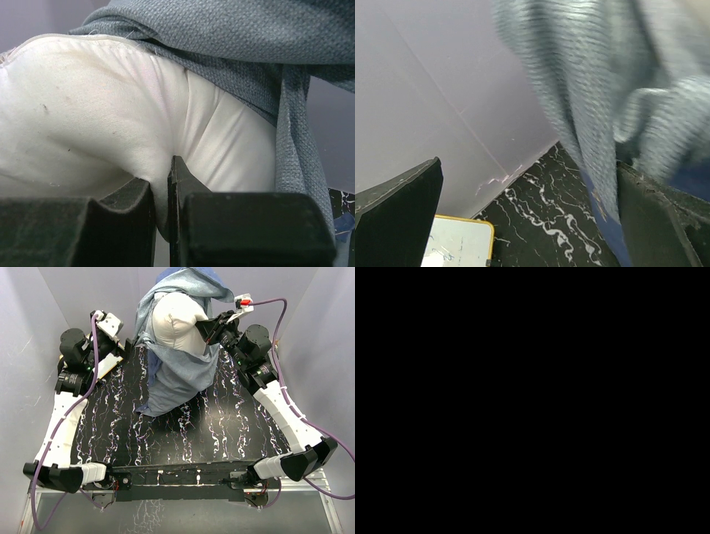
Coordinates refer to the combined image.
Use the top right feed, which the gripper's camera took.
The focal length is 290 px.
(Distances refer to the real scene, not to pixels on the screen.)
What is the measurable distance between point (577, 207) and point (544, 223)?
80 mm

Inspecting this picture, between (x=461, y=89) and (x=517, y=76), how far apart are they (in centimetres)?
12.5

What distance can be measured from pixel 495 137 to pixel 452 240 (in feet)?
0.777

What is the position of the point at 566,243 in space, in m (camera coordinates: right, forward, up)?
(0.068, 0.569, -0.218)

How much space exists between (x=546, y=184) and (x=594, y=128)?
561 mm

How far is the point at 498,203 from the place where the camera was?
693mm

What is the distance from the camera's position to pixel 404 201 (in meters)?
0.106

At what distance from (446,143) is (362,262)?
0.533 meters

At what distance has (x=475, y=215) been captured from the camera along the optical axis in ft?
2.282

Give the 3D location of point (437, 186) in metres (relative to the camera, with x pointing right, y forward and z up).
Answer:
(-0.048, 0.143, -0.027)

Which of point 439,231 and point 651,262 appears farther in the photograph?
point 439,231

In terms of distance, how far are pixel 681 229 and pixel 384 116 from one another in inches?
20.67

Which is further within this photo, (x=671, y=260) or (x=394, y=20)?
(x=394, y=20)

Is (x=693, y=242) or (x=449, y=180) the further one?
(x=449, y=180)

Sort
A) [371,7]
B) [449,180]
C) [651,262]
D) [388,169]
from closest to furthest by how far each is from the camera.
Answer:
1. [651,262]
2. [371,7]
3. [388,169]
4. [449,180]

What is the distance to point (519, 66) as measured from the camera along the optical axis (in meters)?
0.609

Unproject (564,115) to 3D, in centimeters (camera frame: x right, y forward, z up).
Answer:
(1.5, 14.1, 0.9)

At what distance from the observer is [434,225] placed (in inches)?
23.70

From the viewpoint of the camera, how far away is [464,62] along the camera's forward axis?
54.1cm

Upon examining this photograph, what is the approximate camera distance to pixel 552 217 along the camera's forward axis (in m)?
0.617

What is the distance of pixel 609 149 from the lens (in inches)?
5.00

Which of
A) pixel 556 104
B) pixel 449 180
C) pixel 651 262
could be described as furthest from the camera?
pixel 449 180

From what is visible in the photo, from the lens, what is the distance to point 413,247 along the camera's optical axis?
4.47 inches
